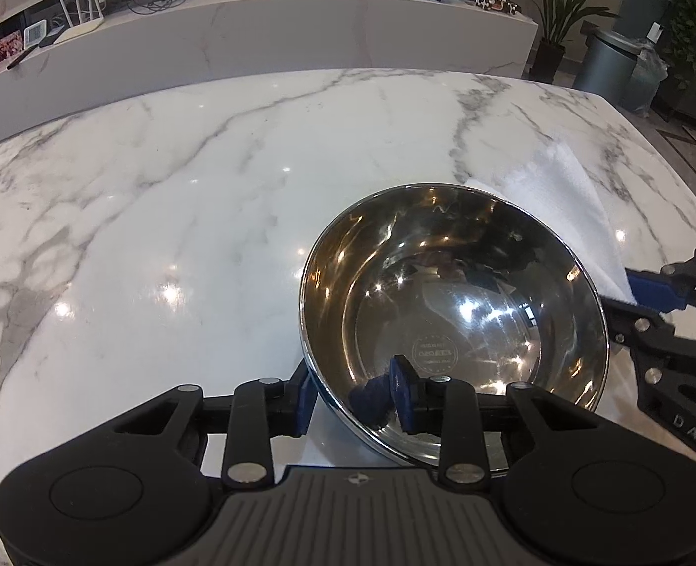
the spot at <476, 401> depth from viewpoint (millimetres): 86
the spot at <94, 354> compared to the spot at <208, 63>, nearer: spot at <94, 354>
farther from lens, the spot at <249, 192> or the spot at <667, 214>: spot at <667, 214>
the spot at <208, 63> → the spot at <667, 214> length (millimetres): 1362
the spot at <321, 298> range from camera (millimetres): 148
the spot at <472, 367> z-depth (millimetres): 162
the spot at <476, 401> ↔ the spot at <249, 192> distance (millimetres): 224
